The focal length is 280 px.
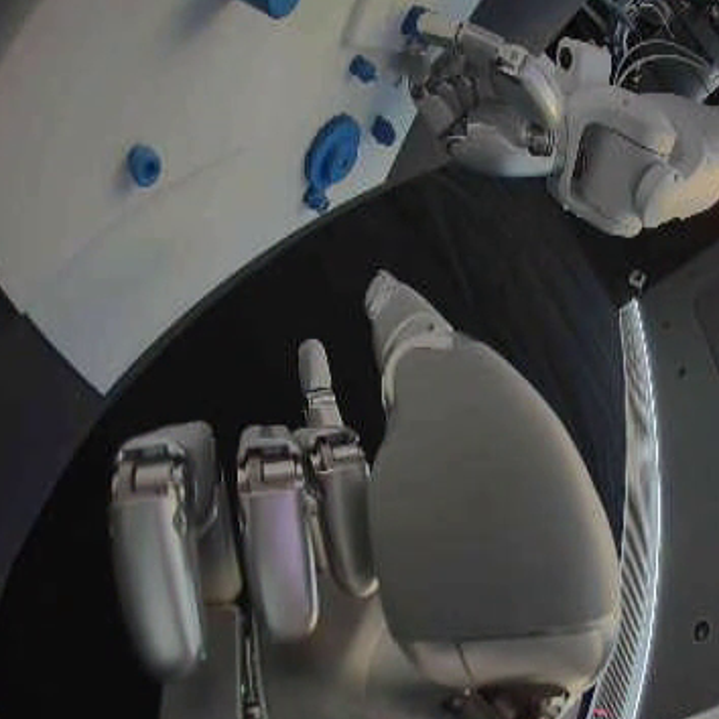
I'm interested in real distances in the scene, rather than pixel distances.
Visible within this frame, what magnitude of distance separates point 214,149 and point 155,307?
102 mm

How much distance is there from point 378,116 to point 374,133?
15mm

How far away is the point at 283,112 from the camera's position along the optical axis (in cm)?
15.8

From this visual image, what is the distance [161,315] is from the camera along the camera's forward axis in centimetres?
18.7

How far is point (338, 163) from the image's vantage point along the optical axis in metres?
0.226

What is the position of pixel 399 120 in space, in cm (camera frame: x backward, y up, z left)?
(-27.6, 22.5, -4.0)

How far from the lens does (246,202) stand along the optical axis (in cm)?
19.4

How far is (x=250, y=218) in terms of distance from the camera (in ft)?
0.698

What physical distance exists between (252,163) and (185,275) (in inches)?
3.24

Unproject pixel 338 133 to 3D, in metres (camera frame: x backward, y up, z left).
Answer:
(-0.203, 0.152, 0.021)

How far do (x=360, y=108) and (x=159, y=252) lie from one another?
0.190m

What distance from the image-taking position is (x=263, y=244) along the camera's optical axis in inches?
10.08

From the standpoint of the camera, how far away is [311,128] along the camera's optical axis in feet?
0.629

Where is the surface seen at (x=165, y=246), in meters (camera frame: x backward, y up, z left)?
(-0.151, 0.061, 0.126)

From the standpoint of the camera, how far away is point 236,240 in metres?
0.216

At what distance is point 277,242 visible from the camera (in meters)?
0.275
